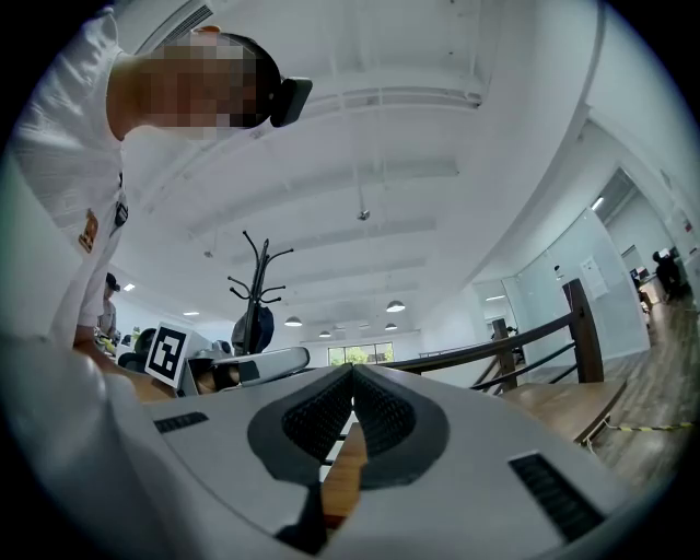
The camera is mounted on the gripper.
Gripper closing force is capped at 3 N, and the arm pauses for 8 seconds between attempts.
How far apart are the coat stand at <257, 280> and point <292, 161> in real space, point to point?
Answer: 8.9 feet.
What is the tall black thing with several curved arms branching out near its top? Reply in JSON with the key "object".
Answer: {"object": "coat stand"}
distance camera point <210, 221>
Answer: 10.7 feet.
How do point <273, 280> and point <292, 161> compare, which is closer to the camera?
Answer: Point <292, 161>.
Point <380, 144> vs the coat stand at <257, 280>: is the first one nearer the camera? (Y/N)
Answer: N.
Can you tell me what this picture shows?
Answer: A fisheye view from a gripper with dark textured fingers in a bright white office, with a person in a white shirt wearing a head-mounted device leaning in at the left.
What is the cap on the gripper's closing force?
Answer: 3 N
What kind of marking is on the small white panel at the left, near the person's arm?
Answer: A black-and-white square fiducial marker
